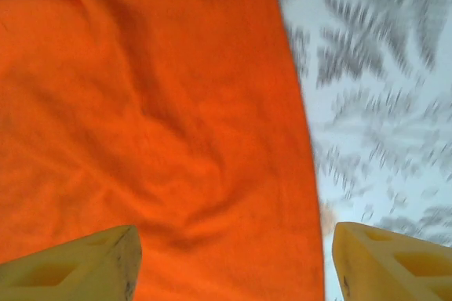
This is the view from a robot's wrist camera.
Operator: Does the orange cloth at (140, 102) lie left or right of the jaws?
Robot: Left, judging by the image.
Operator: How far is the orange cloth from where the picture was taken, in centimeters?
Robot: 22.0 cm.
